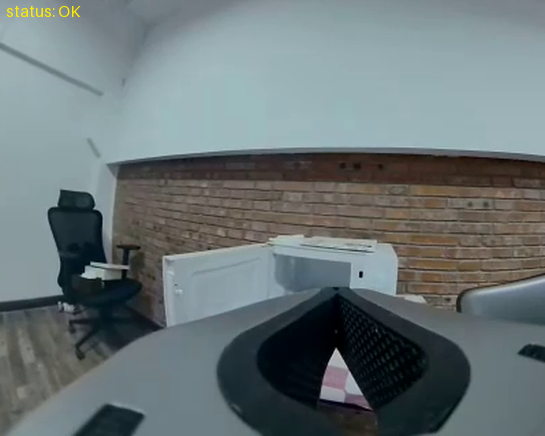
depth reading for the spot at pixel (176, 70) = 57 inches
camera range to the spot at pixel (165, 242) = 65 inches
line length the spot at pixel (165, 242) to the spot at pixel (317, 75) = 62 inches
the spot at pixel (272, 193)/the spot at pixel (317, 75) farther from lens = the spot at pixel (272, 193)
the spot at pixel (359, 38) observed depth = 29 inches
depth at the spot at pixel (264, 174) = 47 inches
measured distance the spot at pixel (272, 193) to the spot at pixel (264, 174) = 5 inches
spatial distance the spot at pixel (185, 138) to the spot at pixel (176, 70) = 28 inches
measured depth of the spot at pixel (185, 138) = 52 inches
